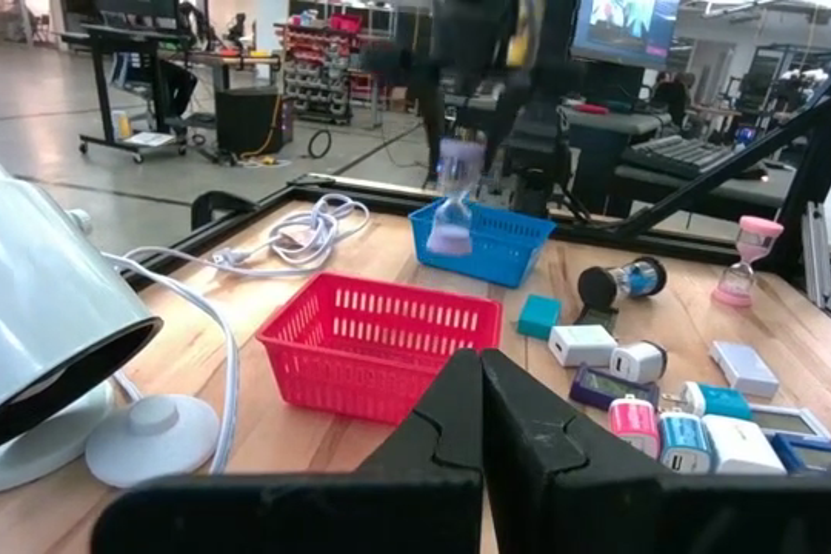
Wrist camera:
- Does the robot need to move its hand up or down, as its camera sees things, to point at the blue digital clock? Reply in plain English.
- Shift down, then it points at the blue digital clock.
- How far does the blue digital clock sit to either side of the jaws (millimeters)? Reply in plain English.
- Should be 240 millimeters to the right.
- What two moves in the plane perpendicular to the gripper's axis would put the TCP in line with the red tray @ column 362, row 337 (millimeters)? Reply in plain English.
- To center the red tray @ column 362, row 337 on the tool axis, the gripper moves 73 millimeters to the left and 130 millimeters down.
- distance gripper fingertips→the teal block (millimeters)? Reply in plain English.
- 379 millimeters, roughly.
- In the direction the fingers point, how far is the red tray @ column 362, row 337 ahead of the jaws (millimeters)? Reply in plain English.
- The red tray @ column 362, row 337 is 278 millimeters ahead.
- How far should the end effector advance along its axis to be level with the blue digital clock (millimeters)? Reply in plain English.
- 176 millimeters along the approach axis.
